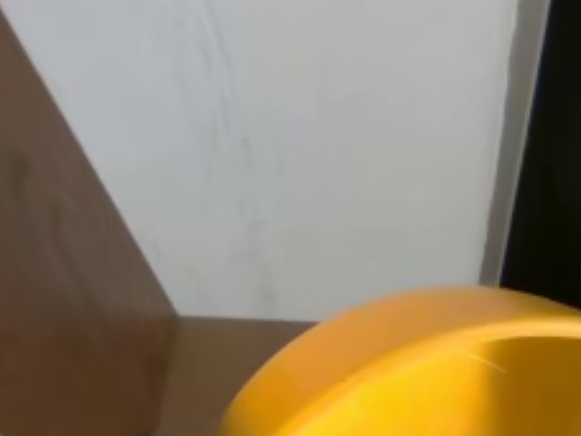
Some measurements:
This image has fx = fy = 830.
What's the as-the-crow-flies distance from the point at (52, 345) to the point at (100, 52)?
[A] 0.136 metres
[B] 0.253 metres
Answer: B
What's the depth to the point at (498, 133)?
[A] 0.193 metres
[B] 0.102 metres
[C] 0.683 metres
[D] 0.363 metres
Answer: C
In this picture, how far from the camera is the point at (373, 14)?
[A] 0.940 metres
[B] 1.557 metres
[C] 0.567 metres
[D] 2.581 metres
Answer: C
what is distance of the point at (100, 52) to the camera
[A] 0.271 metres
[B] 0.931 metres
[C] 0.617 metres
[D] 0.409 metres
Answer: C
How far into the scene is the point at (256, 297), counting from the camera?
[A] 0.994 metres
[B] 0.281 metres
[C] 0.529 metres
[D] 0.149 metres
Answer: A
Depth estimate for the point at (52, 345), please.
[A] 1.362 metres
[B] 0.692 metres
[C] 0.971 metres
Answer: B
